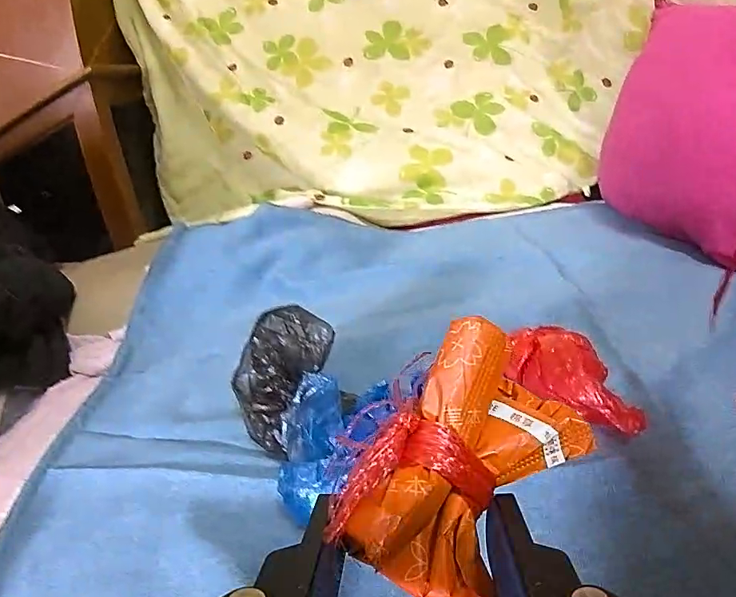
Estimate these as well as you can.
the spot at pixel [237, 458] camera distance ... 356 millimetres
the spot at pixel [372, 470] z-depth ... 106 millimetres
the spot at pixel [394, 287] depth value ... 573 millimetres
d(the spot at pixel [402, 433], the spot at pixel [693, 352]) ... 333 millimetres
front-most of the spot at pixel [693, 352], the spot at pixel [537, 258] ... The spot at pixel [693, 352]
Distance (the spot at pixel [480, 489], the spot at pixel [394, 287]) ... 472 millimetres
point-to-point distance the spot at pixel [237, 458]–the spot at pixel [372, 470] ... 283 millimetres
